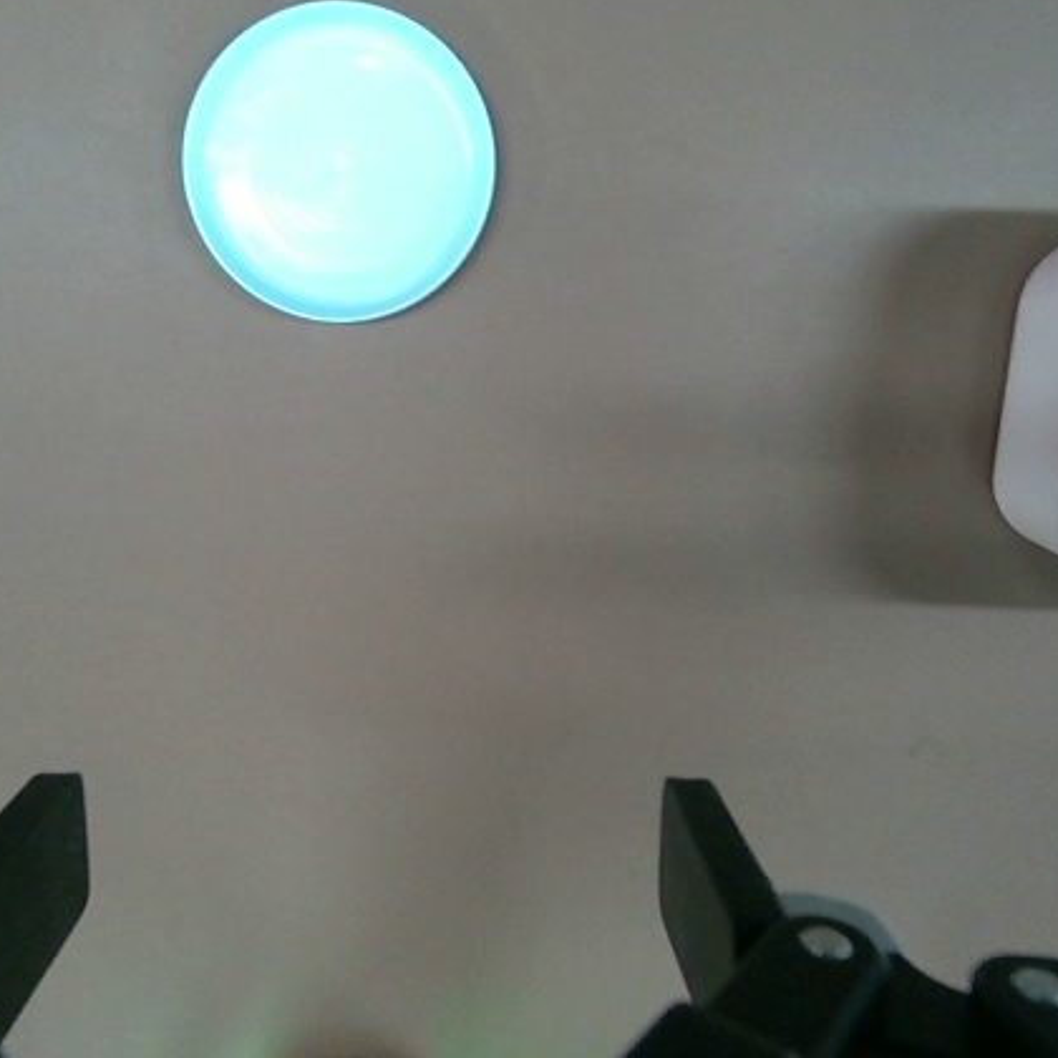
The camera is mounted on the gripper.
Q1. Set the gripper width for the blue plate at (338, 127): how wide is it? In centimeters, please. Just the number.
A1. 18.5

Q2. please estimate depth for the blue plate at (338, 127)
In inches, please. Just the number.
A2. 23.0

